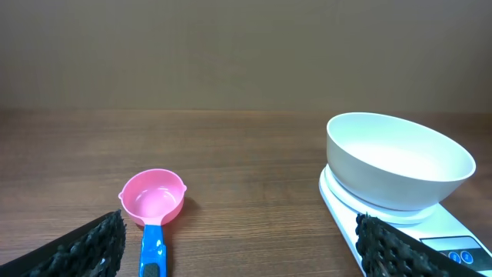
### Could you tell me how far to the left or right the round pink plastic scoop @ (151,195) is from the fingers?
12.8 cm left

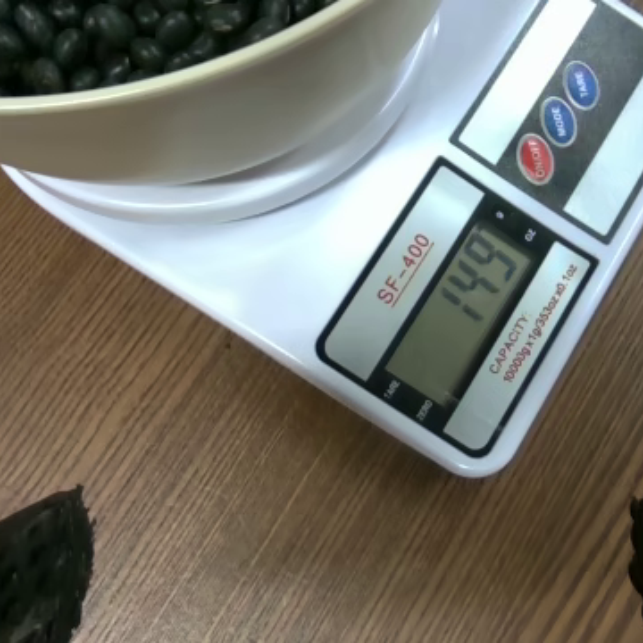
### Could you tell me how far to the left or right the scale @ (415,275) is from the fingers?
1.2 cm right

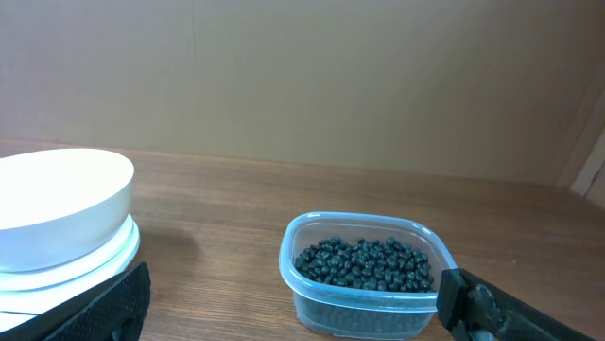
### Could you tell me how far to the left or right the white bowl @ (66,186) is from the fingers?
29.0 cm left

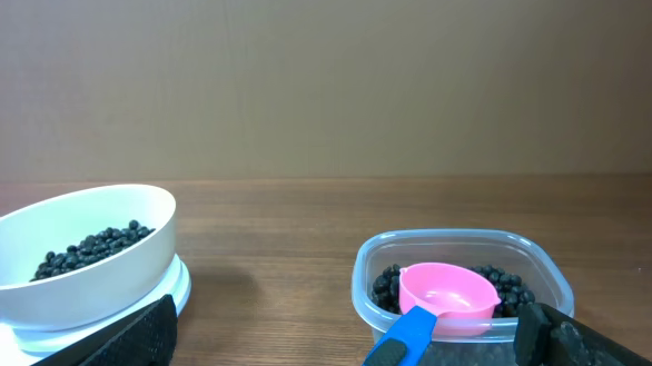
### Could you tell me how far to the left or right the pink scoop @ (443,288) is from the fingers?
7.6 cm right

